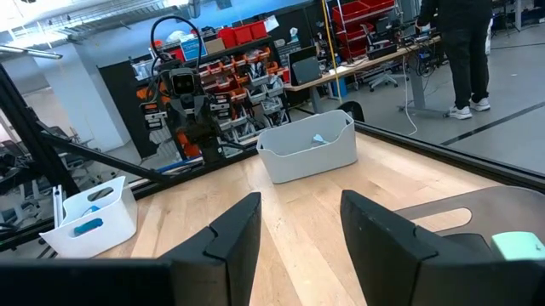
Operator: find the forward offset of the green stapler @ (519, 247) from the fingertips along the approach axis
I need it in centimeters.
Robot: Approximately 6.7 centimeters.
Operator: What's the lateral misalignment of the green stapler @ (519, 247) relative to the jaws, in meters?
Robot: It's 0.168 meters to the right.
